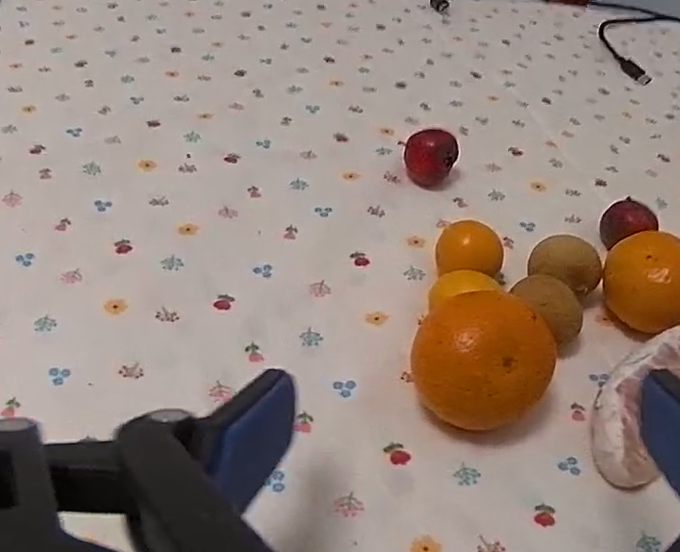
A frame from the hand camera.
Operator: What distance separates the surface at 278,319 from the camera? Tell me briefly.
Robot: Looks like 9.5 inches.
Operator: Is it more than 4 inches from the camera to the surface at 181,376?
Robot: Yes
Operator: Need depth of the surface at 16,256 from the camera. Tell me briefly.
Robot: Roughly 9.7 inches.
